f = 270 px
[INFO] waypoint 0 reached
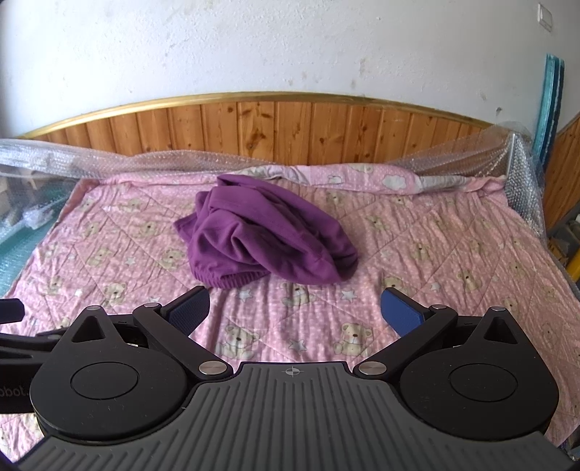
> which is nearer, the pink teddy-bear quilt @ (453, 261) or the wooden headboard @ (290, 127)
the pink teddy-bear quilt
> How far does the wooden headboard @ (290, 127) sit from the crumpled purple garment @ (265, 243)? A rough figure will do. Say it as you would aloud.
thirty-six centimetres
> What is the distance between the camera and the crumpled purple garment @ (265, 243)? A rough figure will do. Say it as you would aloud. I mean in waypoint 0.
forty centimetres
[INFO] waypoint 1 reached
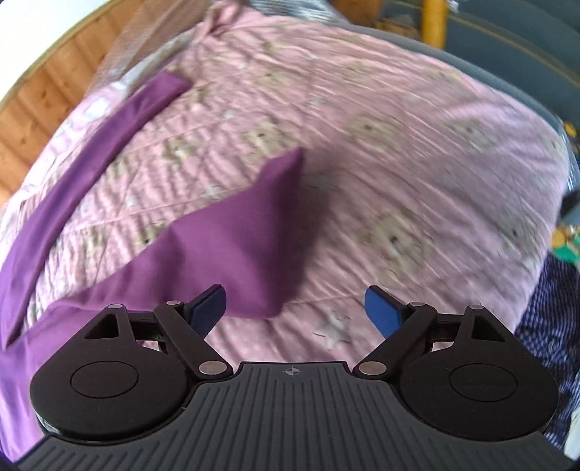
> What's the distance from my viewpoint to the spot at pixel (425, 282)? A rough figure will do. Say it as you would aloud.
nineteen centimetres
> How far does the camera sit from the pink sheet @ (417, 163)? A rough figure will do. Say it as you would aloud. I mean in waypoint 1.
twenty-four centimetres
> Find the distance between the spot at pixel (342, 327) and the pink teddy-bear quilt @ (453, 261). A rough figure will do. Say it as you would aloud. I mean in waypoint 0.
twenty-nine centimetres
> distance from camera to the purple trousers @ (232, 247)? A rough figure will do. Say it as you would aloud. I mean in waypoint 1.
twenty-one centimetres
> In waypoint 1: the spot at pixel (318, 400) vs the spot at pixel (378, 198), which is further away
the spot at pixel (378, 198)
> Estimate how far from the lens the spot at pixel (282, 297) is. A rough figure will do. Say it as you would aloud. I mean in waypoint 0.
forty-two centimetres
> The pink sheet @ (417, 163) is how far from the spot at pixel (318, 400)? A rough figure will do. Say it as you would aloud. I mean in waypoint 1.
twenty-four centimetres
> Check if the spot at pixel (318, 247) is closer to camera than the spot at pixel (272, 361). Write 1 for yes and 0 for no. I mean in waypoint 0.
0
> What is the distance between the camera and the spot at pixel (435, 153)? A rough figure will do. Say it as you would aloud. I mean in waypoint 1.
twenty-four centimetres
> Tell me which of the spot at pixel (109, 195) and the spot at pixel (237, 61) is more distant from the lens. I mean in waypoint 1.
the spot at pixel (237, 61)
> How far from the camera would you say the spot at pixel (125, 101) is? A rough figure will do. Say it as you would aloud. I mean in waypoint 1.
forty-four centimetres
